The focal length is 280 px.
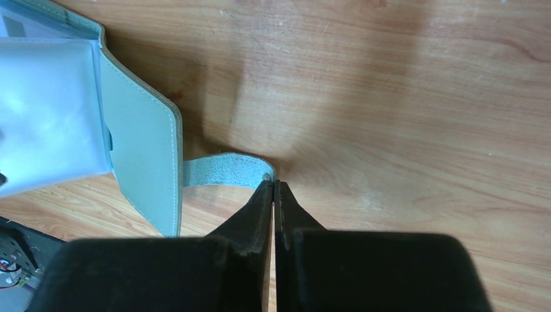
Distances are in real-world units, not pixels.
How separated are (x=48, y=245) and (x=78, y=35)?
304 mm

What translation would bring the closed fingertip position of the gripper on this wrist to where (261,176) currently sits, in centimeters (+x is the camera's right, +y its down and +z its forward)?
(0.0, -0.6, 0.6)

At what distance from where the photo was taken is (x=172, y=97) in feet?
0.503

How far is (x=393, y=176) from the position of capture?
135 millimetres

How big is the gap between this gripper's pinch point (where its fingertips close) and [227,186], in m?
0.035

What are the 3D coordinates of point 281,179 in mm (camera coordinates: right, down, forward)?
(5, 14, 159)

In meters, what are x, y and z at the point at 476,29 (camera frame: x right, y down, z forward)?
(0.070, -0.043, 0.095)

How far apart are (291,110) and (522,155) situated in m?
0.096

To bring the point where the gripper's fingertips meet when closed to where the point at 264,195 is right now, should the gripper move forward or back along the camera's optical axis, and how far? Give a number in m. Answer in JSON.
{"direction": "back", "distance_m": 0.034}

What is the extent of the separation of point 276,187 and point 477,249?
4.25 inches

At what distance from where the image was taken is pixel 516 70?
0.097 m

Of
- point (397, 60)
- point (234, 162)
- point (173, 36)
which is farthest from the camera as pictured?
point (234, 162)

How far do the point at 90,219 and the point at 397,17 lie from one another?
0.965 ft

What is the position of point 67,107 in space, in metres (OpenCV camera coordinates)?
(-0.100, -0.023, 0.134)

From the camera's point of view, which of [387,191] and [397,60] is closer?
[397,60]

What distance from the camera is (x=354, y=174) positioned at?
141 millimetres

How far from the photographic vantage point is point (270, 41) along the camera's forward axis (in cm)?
12.0

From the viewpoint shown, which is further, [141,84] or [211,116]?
[211,116]

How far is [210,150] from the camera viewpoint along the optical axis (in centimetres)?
16.5

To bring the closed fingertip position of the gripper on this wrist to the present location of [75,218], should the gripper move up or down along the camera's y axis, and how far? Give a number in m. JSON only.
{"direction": "down", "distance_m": 0.045}

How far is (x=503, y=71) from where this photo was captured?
0.322 ft

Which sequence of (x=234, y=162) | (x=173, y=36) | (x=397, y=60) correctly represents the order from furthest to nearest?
(x=234, y=162) > (x=173, y=36) > (x=397, y=60)

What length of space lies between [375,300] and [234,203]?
15.9 cm

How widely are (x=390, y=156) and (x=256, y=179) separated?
71 mm

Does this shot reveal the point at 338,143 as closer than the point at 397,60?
No

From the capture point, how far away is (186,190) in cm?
19.3

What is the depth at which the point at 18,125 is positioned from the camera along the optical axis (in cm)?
12.7
